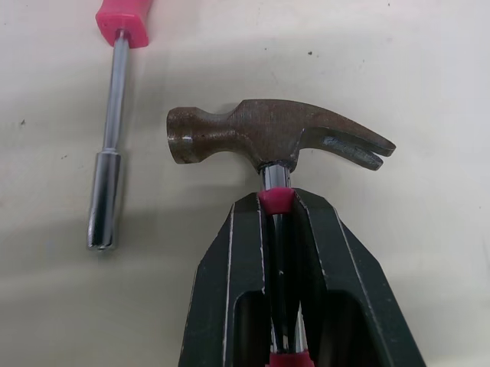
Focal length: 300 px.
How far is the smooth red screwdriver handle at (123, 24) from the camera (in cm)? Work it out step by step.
Real size ≈ 1.9 cm
Opposite edges: (97, 24), (145, 24)
Apparent size = 145 - 97 = 48 px
Distance = focal length * real size / apparent size = 300 * 1.9 / 48 = 11.9 cm
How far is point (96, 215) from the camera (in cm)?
10.5
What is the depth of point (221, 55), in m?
0.139
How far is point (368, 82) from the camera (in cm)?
13.6
